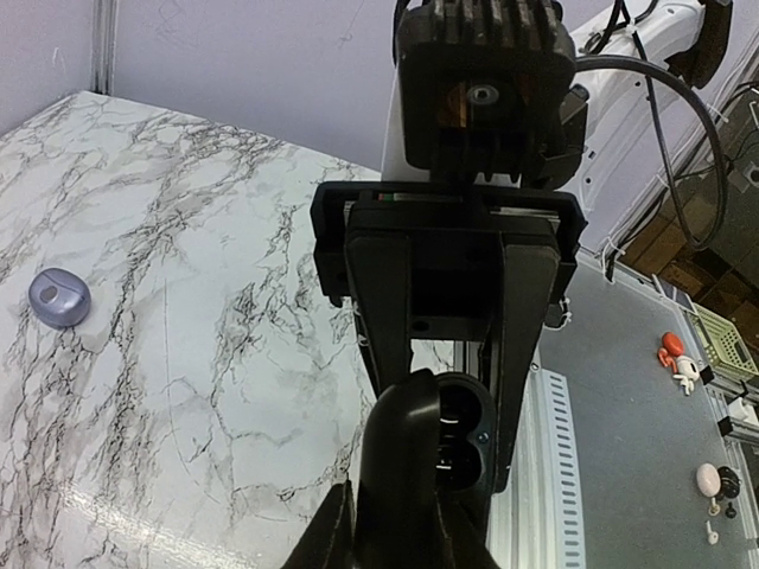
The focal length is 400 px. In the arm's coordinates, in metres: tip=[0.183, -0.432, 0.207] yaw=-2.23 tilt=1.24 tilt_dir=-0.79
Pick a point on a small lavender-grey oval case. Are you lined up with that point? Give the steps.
Small lavender-grey oval case: at (59, 295)
Going straight down, the gripper lands at: (390, 500)
Error right in the image ~ -0.231 m
Error up in the image ~ 0.153 m
Image right, in the arm's axes = (cos(yaw), sin(yaw)) = (cos(-2.23), sin(-2.23)) = (-0.612, -0.790)
Image up, in the arm's axes = (-sin(yaw), cos(yaw)) = (0.790, -0.612)
Move = error right * image right + error up * image up = -0.231 * (-0.612, -0.790) + 0.153 * (0.790, -0.612) = (0.262, 0.089) m
New position = tip + move = (0.183, -0.432) + (0.262, 0.089) = (0.445, -0.343) m
Distance to move = sqrt(0.262**2 + 0.089**2) = 0.277 m
Lined up (within 0.02 m)? 0.277 >= 0.02, so no
